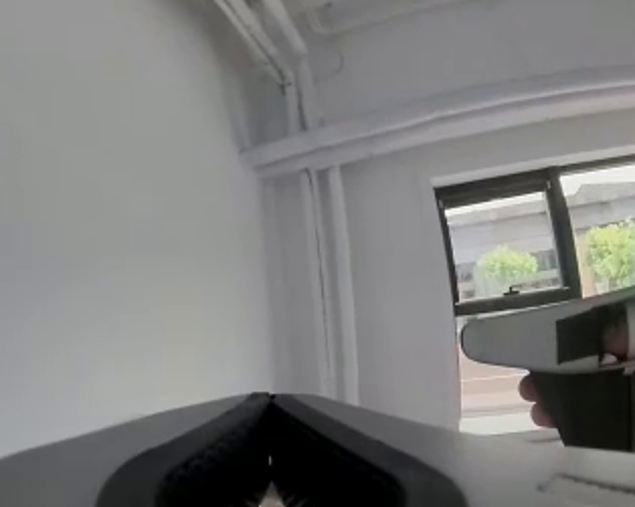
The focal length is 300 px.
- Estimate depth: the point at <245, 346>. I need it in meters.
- Approx. 1.60 m
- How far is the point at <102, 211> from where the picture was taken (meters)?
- Approx. 0.84 m
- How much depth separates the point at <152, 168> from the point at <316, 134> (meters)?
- Approx. 0.64 m
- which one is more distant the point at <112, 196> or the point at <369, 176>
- The point at <369, 176>
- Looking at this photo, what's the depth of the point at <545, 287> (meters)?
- Approx. 2.12 m
